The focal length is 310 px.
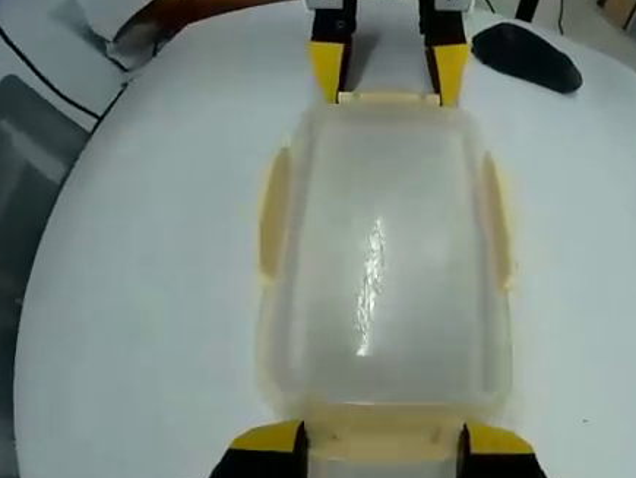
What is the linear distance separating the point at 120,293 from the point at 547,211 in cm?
26.3

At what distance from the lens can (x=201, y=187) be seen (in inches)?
7.38

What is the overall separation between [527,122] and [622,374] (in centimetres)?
17.8

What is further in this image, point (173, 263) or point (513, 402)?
point (173, 263)

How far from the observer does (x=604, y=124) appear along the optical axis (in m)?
0.163

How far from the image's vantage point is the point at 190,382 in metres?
0.136

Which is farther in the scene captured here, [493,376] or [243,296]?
[243,296]

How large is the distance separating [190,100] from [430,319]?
256mm

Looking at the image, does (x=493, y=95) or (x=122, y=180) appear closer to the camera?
(x=493, y=95)

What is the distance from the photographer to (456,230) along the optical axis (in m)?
0.141

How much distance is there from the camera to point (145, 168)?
0.211 meters

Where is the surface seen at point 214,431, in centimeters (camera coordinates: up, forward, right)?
(-9.1, 12.3, -5.5)

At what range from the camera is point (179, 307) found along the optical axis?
0.155m

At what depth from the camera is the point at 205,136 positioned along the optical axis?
210mm

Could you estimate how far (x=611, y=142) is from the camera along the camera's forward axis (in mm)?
154

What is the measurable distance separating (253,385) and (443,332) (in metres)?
0.091

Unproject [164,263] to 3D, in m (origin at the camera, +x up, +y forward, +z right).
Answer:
(-0.012, 0.169, -0.093)

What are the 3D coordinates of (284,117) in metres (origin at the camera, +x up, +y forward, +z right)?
(0.084, 0.202, -0.026)

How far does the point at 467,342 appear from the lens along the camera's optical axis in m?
0.118

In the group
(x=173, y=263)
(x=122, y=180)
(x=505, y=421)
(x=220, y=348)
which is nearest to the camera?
(x=505, y=421)

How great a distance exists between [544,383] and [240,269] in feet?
0.532

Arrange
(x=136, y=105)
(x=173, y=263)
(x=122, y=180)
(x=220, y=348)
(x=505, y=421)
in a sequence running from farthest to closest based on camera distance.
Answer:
1. (x=136, y=105)
2. (x=122, y=180)
3. (x=173, y=263)
4. (x=220, y=348)
5. (x=505, y=421)

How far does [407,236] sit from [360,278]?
0.031 metres
